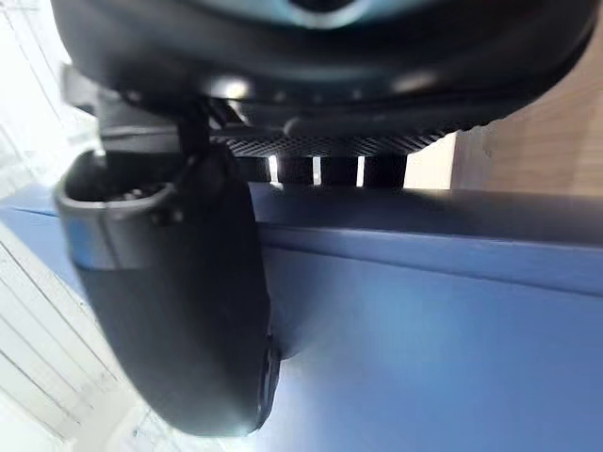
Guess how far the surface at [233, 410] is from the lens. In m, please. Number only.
0.07

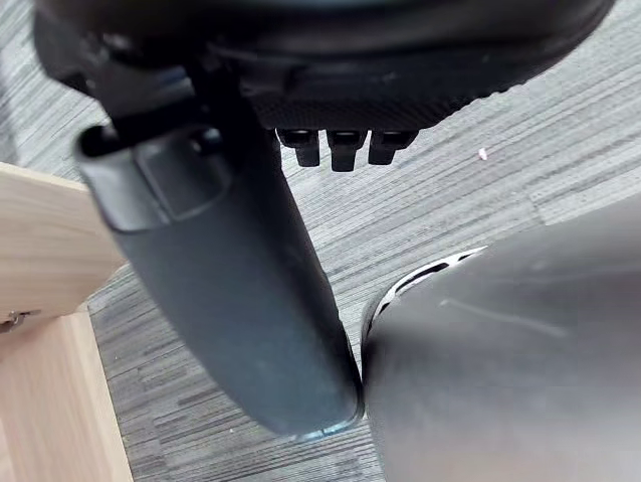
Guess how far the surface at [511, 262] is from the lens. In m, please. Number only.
0.07

